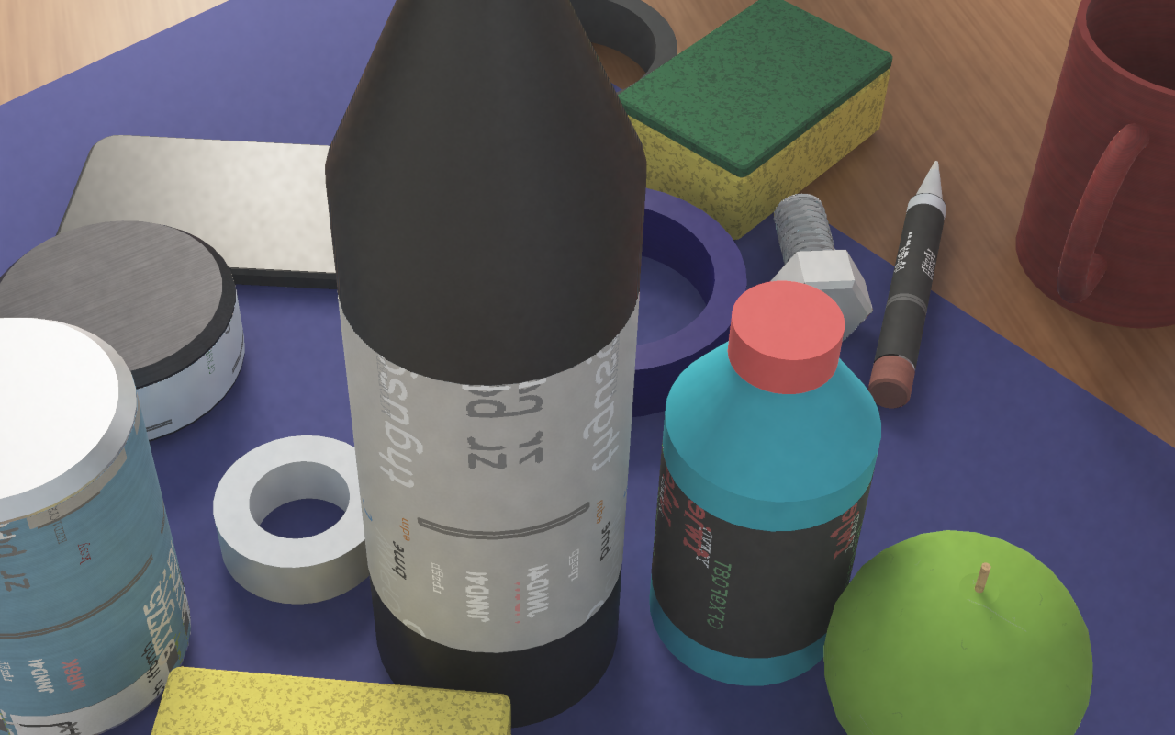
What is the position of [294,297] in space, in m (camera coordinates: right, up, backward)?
(-0.110, 0.026, -0.639)

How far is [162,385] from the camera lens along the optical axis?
56.8 centimetres

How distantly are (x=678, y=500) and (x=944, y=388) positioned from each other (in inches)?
6.65

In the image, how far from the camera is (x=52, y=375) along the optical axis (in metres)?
0.457

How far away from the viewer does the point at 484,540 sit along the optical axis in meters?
0.446

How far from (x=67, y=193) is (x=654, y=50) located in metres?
0.246

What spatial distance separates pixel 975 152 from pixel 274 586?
350 millimetres

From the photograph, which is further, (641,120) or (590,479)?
(641,120)

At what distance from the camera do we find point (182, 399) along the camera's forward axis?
57.8 centimetres

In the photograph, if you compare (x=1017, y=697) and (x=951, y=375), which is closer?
(x=1017, y=697)

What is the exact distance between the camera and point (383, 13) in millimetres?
767

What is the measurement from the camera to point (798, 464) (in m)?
0.459

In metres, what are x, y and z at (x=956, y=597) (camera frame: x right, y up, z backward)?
(0.100, -0.062, -0.464)

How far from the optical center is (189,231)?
0.650 metres

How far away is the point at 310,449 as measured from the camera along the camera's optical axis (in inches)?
22.11

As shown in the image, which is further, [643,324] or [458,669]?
[643,324]

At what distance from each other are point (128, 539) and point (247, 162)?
0.251 m
